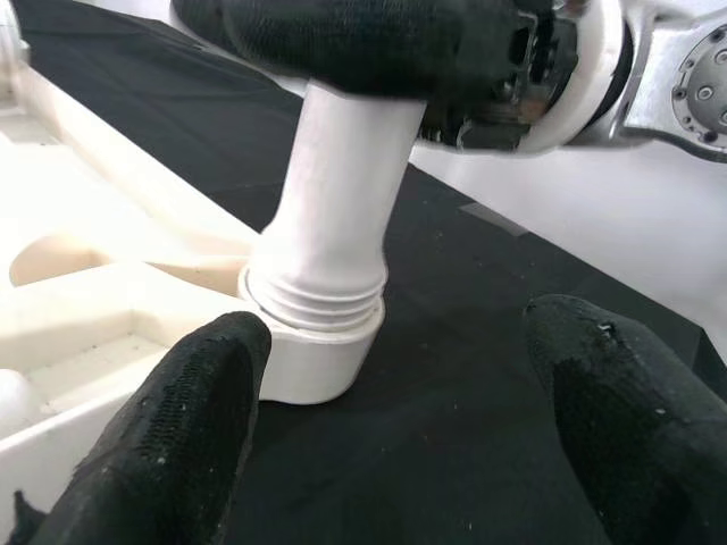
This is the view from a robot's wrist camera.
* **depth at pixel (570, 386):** 3 in
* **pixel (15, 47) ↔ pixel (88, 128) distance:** 3 in
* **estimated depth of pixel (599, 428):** 3 in
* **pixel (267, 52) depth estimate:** 4 in
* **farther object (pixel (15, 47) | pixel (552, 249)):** pixel (552, 249)
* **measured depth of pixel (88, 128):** 10 in
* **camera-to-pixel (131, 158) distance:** 9 in
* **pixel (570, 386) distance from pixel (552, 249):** 13 in
